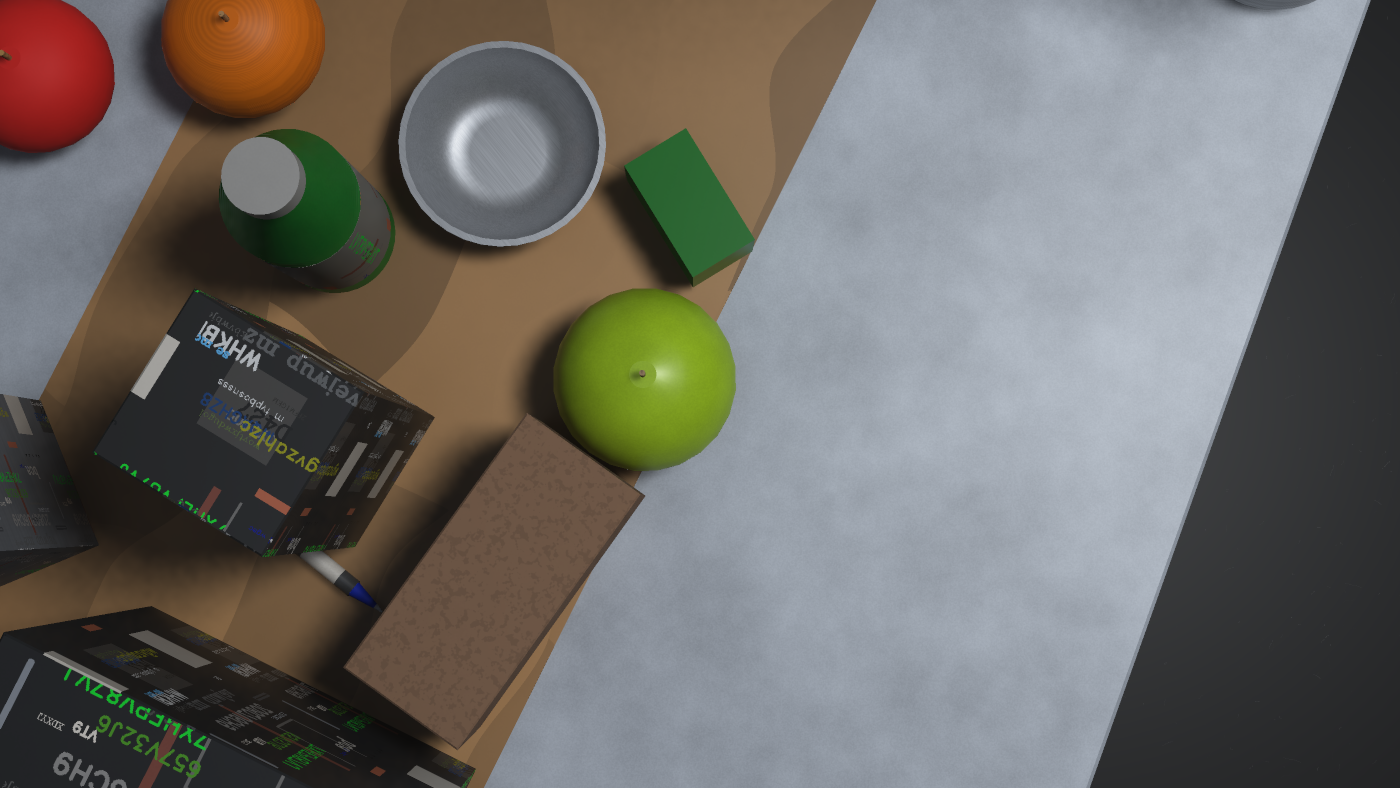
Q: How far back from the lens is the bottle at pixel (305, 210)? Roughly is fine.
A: 805 mm
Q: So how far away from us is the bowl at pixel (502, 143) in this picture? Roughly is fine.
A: 945 mm
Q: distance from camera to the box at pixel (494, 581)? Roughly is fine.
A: 847 mm
